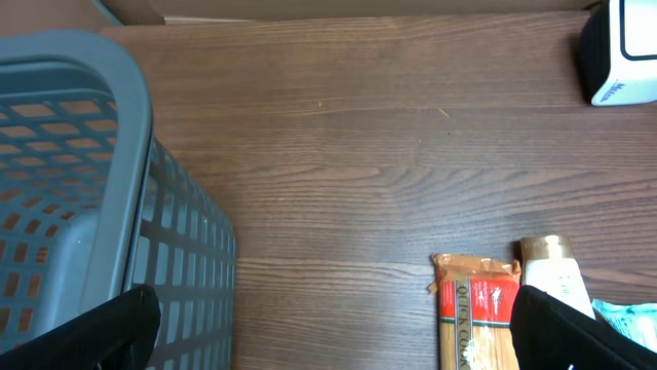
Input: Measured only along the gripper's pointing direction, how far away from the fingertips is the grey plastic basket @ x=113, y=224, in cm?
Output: 5.4 cm
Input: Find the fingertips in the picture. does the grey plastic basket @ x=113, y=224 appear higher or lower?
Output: Higher
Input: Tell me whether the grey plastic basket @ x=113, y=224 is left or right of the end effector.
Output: Left
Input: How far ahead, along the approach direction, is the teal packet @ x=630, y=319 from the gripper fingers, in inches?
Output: 6.7 in
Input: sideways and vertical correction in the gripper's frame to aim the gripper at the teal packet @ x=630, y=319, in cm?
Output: Right: 30.4 cm; down: 19.4 cm
